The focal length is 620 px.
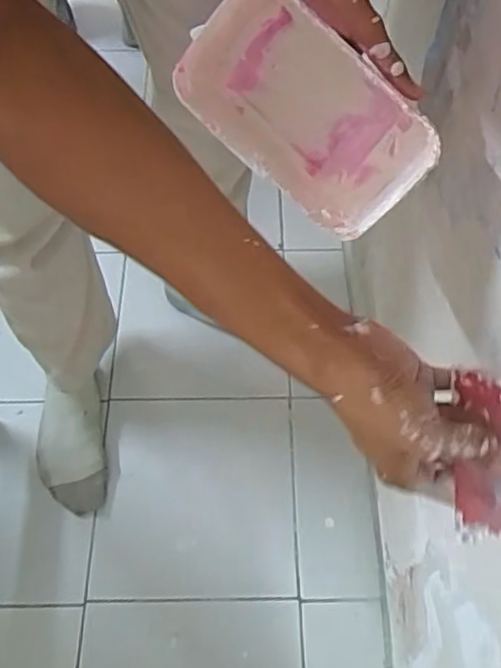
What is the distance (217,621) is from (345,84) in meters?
0.74

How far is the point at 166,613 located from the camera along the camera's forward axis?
0.91 meters

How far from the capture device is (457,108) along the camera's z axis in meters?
0.55

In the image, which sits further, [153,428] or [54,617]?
[153,428]

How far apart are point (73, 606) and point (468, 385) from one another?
730mm

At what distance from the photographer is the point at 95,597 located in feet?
3.00

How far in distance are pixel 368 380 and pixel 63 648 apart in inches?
28.98

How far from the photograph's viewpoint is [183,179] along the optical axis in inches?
13.55

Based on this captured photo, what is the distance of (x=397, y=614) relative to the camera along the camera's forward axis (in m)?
0.83

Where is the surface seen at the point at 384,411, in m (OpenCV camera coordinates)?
(0.075, 0.041, 0.351)

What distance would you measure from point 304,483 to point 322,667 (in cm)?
24.3

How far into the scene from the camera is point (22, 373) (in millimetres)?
1244

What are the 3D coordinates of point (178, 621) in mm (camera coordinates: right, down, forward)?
(-99, 397, 908)

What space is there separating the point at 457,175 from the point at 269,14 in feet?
0.72

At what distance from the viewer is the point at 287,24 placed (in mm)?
475

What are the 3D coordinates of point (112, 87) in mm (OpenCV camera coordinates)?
(-75, -136, 333)

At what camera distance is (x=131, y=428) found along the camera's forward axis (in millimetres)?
1024

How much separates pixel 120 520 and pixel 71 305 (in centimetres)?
34.5

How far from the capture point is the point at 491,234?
478 millimetres
